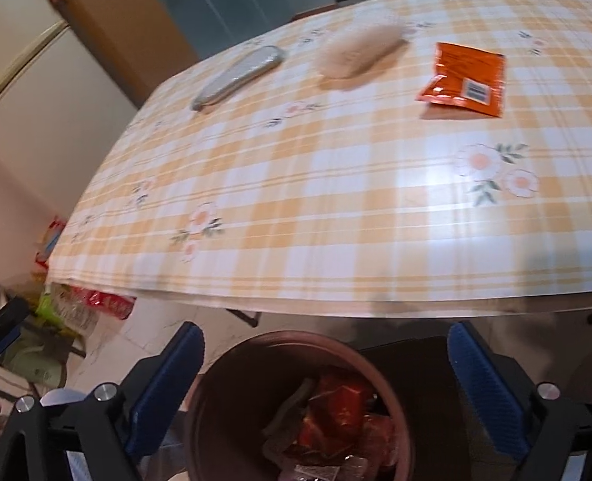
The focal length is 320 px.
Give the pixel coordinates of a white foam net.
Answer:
[359, 48]

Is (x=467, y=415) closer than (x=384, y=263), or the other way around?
(x=384, y=263)

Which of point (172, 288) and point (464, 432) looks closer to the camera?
point (172, 288)

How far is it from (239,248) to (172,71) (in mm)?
1138

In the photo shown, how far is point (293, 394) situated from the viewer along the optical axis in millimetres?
456

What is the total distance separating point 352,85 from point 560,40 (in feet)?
0.926

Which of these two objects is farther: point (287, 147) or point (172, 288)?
point (287, 147)

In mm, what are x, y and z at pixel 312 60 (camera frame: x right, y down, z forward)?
(19, -262, 422)

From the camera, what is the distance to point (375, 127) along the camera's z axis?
0.933 ft

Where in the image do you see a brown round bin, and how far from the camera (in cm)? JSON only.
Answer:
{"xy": [222, 479], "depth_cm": 31.7}

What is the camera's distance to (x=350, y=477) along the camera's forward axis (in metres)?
0.308

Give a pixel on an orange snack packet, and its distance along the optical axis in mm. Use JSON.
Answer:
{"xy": [464, 79], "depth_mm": 251}

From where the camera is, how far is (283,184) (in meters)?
0.298

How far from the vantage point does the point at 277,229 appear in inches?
10.67

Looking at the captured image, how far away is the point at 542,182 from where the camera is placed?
18.0 cm

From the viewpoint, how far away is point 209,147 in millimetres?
407

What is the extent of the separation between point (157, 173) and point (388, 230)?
362 millimetres

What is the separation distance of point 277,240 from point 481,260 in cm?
15.7

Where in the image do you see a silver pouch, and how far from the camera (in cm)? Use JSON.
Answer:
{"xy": [238, 77], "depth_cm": 46.4}

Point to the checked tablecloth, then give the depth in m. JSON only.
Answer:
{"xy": [327, 216], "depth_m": 0.254}

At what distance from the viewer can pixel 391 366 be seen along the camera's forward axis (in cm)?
54.3

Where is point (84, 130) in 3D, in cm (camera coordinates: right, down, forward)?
(-72.3, -36.3, 88.0)
